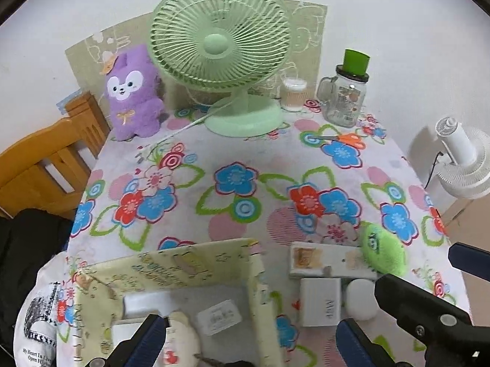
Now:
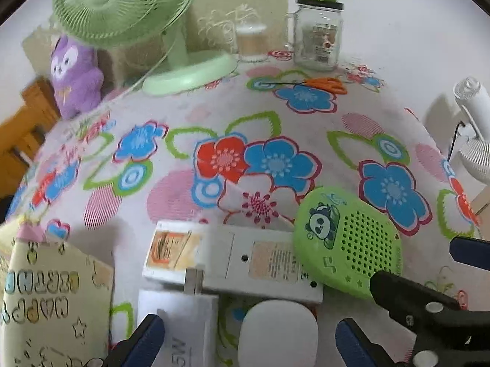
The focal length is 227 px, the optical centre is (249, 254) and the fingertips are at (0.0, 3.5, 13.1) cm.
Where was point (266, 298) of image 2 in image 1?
[355, 278]
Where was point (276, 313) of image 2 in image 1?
[361, 284]
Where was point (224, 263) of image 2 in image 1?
[334, 263]
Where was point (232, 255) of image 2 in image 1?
[338, 259]
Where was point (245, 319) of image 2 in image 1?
[349, 289]
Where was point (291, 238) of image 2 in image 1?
[360, 250]
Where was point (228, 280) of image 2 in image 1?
[338, 271]
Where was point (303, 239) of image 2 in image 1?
[369, 251]
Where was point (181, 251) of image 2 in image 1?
[313, 258]
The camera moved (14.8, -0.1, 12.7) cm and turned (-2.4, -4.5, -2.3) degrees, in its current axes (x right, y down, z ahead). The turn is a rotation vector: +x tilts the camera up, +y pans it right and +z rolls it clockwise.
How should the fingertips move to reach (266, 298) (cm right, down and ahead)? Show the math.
Match in image 1: (355, 278)
Lens distortion: too large to triangulate
Depth: about 13.5 cm
Right of the camera = (x - centre x) * depth / focal length = (266 - 249) * 13.5 / 227 = 1.0 cm
Down from the camera = (y - centre y) * depth / focal length = (298 - 254) * 13.5 / 227 = 2.6 cm
Offset = (right, down, depth) - fingertips = (1.0, 2.6, 13.5) - (0.0, 3.5, 13.1) = (1.0, -0.9, 0.4) cm
Would the fingertips close on that exact spot? maybe
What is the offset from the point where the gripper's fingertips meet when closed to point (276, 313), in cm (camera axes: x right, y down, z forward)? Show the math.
Match in image 1: (361, 284)
Lens distortion: too large to triangulate
Depth: about 13.0 cm
Right of the camera = (x - centre x) * depth / focal length = (276 - 249) * 13.0 / 227 = 1.5 cm
Down from the camera = (y - centre y) * depth / focal length = (313 - 254) * 13.0 / 227 = 3.4 cm
Offset = (right, down, depth) - fingertips = (1.5, 3.4, 13.0) - (0.0, 3.5, 13.1) = (1.5, -0.1, -0.1) cm
Would the fingertips close on that exact spot? yes
